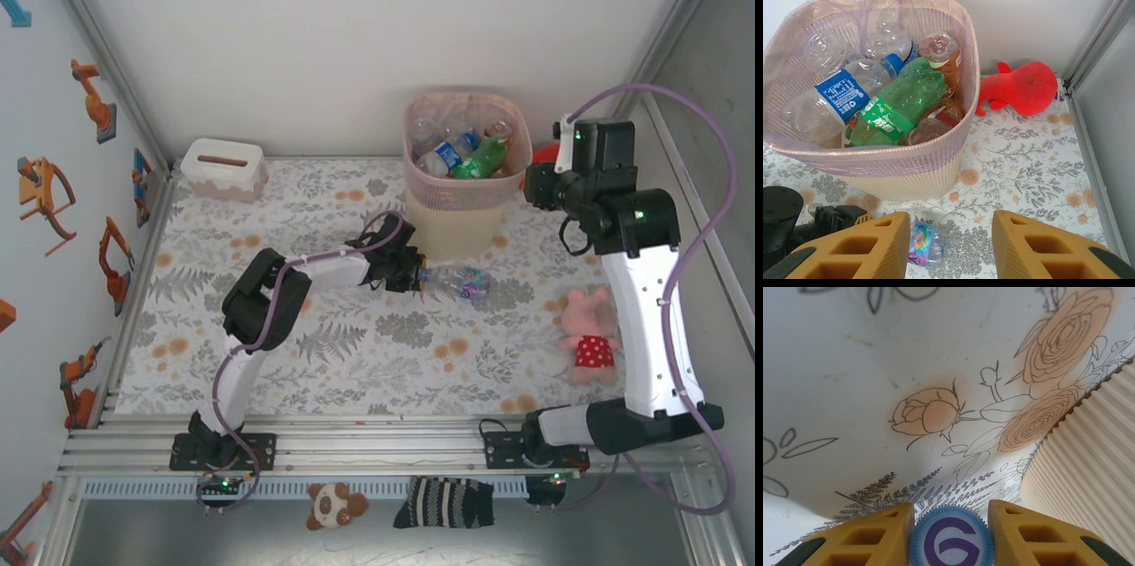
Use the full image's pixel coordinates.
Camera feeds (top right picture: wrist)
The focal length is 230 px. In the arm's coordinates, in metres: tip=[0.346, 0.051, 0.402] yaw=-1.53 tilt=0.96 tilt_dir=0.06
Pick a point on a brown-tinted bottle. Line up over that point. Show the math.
Brown-tinted bottle: at (940, 52)
Spot straight below the gripper: (956, 255)
Error right in the image ≈ -0.016 m
Error up in the image ≈ 0.229 m
Image right, in the arm's axes = (cos(yaw), sin(yaw)) = (cos(-1.53), sin(-1.53)) = (0.041, -0.999)
Image up, in the arm's axes = (-sin(yaw), cos(yaw)) = (0.999, 0.041)
Move = error right * image right + error up * image up = -0.016 * (0.041, -0.999) + 0.229 * (0.999, 0.041) = (0.228, 0.025) m
Target = tip + move = (0.346, 0.051) + (0.228, 0.025) = (0.574, 0.076) m
Distance to move = sqrt(0.228^2 + 0.025^2) = 0.229 m
Lined up to begin with (within 0.02 m)? 0.229 >= 0.02, so no
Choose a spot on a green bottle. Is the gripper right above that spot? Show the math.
Green bottle: at (899, 98)
Spot straight below the gripper: (956, 255)
Error right in the image ≈ -0.061 m
Error up in the image ≈ 0.153 m
Image right, in the arm's axes = (cos(yaw), sin(yaw)) = (cos(-1.53), sin(-1.53)) = (0.041, -0.999)
Image up, in the arm's axes = (-sin(yaw), cos(yaw)) = (0.999, 0.041)
Move = error right * image right + error up * image up = -0.061 * (0.041, -0.999) + 0.153 * (0.999, 0.041) = (0.150, 0.067) m
Target = tip + move = (0.346, 0.051) + (0.150, 0.067) = (0.496, 0.118) m
Distance to move = sqrt(0.150^2 + 0.067^2) = 0.164 m
Lined up (within 0.02 m)? 0.164 >= 0.02, so no
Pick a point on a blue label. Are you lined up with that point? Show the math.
Blue label: at (844, 96)
Spot straight below the gripper: (956, 255)
Error right in the image ≈ -0.128 m
Error up in the image ≈ 0.158 m
Image right, in the arm's axes = (cos(yaw), sin(yaw)) = (cos(-1.53), sin(-1.53)) = (0.041, -0.999)
Image up, in the arm's axes = (-sin(yaw), cos(yaw)) = (0.999, 0.041)
Move = error right * image right + error up * image up = -0.128 * (0.041, -0.999) + 0.158 * (0.999, 0.041) = (0.153, 0.134) m
Target = tip + move = (0.346, 0.051) + (0.153, 0.134) = (0.499, 0.185) m
Distance to move = sqrt(0.153^2 + 0.134^2) = 0.203 m
Lined up (within 0.02 m)? 0.203 >= 0.02, so no
